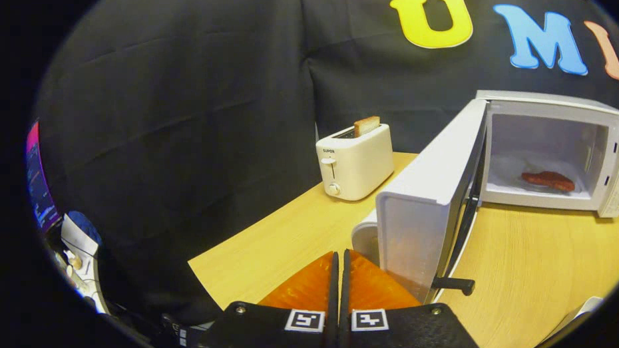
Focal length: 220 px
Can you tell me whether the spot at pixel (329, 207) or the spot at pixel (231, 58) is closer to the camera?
spot at pixel (329, 207)
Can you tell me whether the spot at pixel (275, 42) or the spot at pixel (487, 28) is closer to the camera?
spot at pixel (487, 28)
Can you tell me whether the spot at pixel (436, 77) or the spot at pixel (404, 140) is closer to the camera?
spot at pixel (436, 77)
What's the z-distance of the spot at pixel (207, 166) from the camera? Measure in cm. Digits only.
71.6
